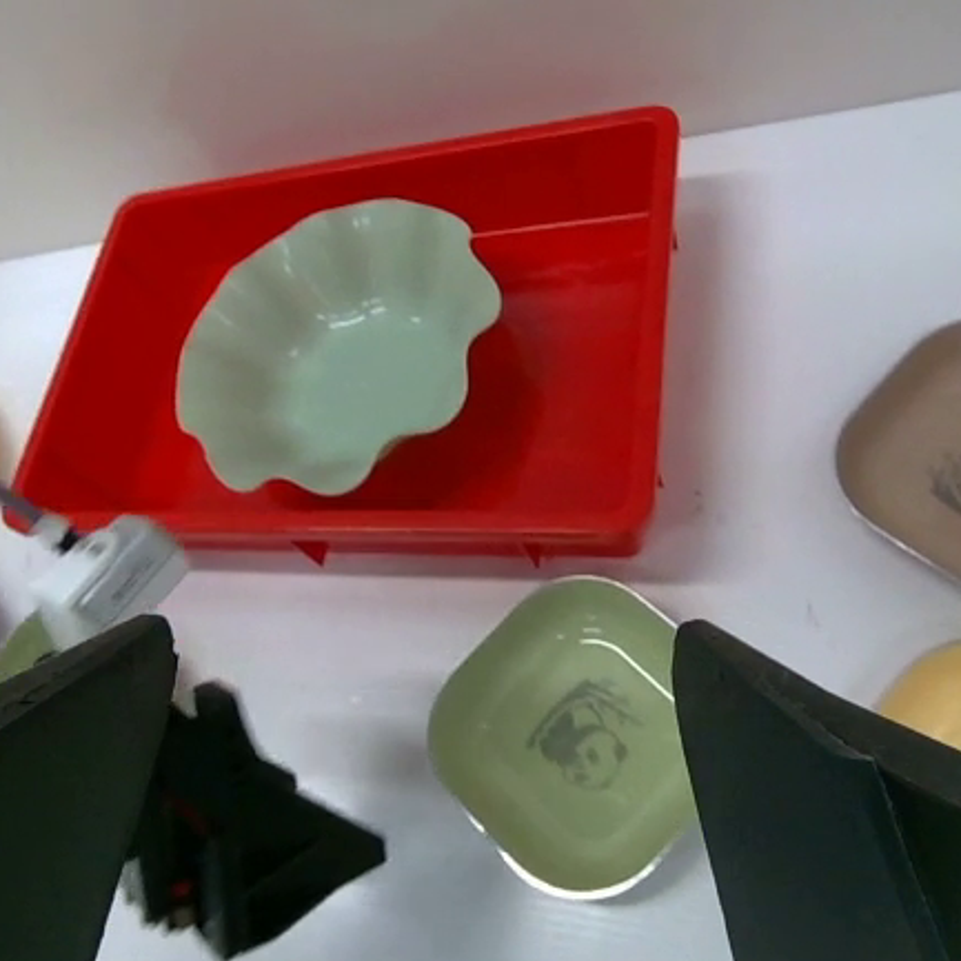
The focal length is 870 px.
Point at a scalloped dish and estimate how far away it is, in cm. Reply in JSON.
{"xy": [327, 349], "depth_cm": 62.6}
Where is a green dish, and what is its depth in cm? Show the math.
Pixel: (553, 731)
Edges: (486, 639), (680, 833)
Size in pixels = sqrt((680 - 486)**2 + (833 - 639)**2) = 274 px
Real size ~ 14.2 cm
Distance from the camera = focal length * real size / size in pixels = 870 * 14.2 / 274 = 45.1 cm
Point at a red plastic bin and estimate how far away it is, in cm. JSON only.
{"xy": [544, 467], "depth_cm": 54.2}
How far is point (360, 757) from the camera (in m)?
0.508
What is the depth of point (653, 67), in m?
0.574
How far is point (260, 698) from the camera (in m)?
0.546
